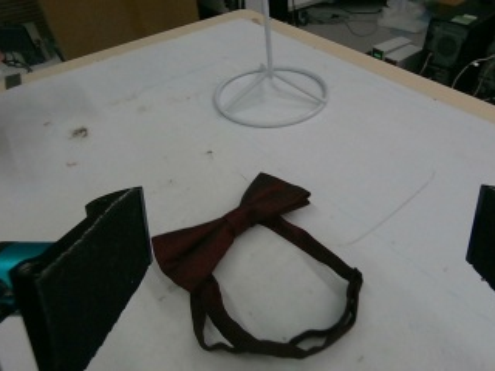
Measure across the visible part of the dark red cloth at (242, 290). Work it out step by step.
True size ≈ 9.7 cm
Endpoints: (194, 319), (319, 244)
Size in the image = √((319 - 194)² + (319 - 244)²) = 146 px
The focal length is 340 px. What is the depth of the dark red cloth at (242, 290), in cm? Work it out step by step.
Distance from the camera = focal length · true size / size in the image = 340 · 9.7 / 146 = 22.6 cm
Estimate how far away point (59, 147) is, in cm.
35.2
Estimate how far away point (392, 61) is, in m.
1.60
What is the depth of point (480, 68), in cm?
149.9
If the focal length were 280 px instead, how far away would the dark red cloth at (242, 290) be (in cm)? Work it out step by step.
Distance from the camera = focal length · true size / size in the image = 280 · 9.7 / 146 = 18.6 cm
